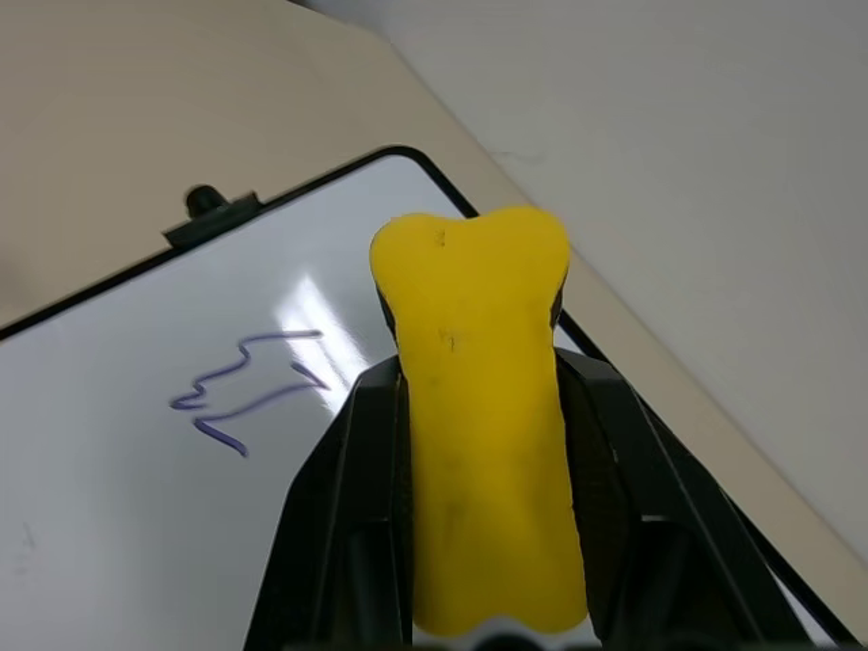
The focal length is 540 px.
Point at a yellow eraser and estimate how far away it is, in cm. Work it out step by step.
Position in the image: (478, 422)
Edges: (467, 220), (489, 618)
Span in the image = √((489 − 467)² + (618 − 220)²) = 399 px
Actual span ≈ 6.4 cm
Distance from the camera = focal length × actual span / span in the image = 540 × 6.4 / 399 = 8.7 cm
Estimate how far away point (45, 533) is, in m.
0.138
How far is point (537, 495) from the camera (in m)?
0.078
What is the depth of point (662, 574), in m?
0.063
